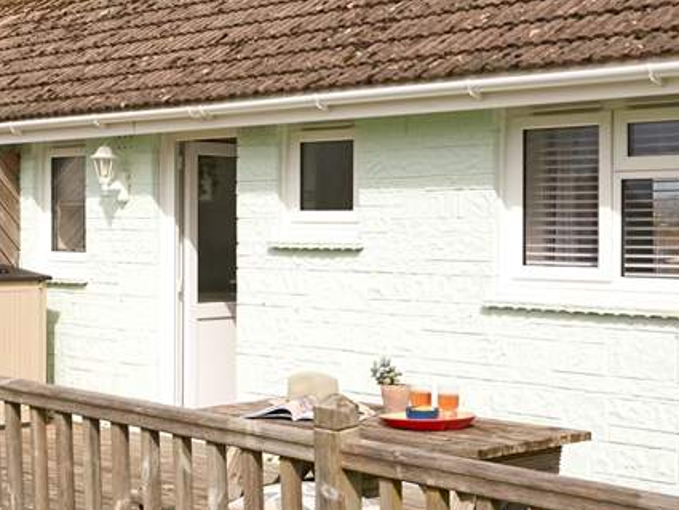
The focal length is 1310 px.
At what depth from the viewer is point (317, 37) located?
9.42m

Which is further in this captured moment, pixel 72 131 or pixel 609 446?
pixel 72 131

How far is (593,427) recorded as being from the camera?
7977mm

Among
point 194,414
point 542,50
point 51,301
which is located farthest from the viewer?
point 51,301

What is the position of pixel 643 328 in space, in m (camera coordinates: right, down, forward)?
(1.68, 0.42, 7.79)

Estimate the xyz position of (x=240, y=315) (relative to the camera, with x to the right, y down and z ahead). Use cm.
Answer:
(-74, 45, 983)

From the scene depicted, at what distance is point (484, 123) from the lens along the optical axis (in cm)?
843

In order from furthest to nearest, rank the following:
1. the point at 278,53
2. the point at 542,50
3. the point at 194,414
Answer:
the point at 278,53
the point at 542,50
the point at 194,414

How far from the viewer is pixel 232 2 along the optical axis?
1089 cm

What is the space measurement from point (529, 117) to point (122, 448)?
4793 mm

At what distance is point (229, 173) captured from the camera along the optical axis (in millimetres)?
10869

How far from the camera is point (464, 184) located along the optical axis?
8537 mm

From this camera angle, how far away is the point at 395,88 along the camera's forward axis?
8.26 m

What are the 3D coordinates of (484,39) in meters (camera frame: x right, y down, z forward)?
(0.85, -1.30, 8.26)

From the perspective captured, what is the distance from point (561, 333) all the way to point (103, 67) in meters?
4.57

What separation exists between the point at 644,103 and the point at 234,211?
13.0 ft

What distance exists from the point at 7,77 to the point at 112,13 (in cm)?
118

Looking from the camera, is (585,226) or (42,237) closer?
(585,226)

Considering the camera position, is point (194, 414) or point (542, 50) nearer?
point (194, 414)

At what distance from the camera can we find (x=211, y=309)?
1069cm

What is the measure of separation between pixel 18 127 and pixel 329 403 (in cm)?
745

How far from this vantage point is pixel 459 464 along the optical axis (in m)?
3.34

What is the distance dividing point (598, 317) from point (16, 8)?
8.05m
